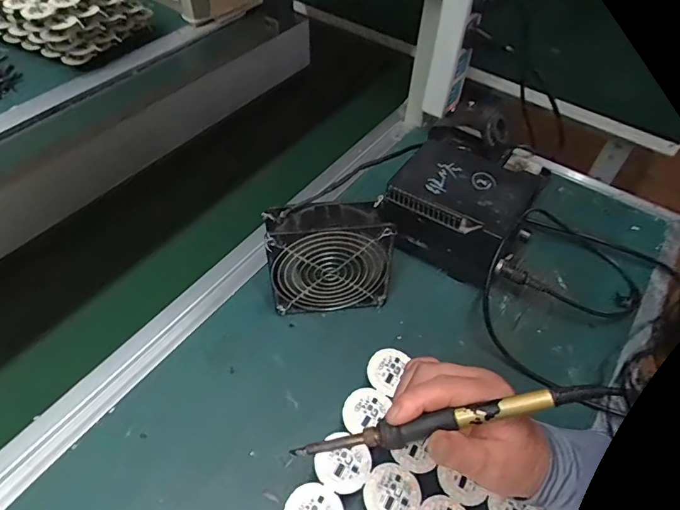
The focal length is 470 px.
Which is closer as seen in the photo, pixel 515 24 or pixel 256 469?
pixel 256 469

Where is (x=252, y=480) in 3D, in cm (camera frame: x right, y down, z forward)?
(-7.3, 19.0, 39.4)

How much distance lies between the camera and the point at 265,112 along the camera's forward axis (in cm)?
74.2

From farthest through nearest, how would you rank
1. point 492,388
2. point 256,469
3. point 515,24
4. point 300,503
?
point 515,24 → point 256,469 → point 300,503 → point 492,388

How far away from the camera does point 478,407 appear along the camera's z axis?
30.7 cm

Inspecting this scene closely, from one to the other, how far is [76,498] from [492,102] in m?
0.841

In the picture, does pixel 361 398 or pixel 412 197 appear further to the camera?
pixel 412 197

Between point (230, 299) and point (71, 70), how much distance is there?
55.6cm

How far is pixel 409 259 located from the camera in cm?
54.8

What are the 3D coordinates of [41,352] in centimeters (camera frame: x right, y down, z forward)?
(-43.5, 14.3, 68.1)

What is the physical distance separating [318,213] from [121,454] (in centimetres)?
27.1

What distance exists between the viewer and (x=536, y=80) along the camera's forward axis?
728 millimetres

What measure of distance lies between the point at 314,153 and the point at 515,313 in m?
0.426

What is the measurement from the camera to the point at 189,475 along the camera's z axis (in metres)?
0.396

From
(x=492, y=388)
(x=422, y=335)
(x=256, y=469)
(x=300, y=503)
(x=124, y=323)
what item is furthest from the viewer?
(x=124, y=323)

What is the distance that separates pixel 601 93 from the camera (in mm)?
753

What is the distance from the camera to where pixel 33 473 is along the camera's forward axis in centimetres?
39.2

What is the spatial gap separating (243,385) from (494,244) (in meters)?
0.278

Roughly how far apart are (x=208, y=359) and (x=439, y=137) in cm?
40.7

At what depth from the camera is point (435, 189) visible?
501 mm

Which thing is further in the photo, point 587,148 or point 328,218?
point 587,148

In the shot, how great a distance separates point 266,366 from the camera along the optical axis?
1.512 feet

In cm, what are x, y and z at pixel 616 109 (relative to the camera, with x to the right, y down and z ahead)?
(43.6, -22.9, 73.6)
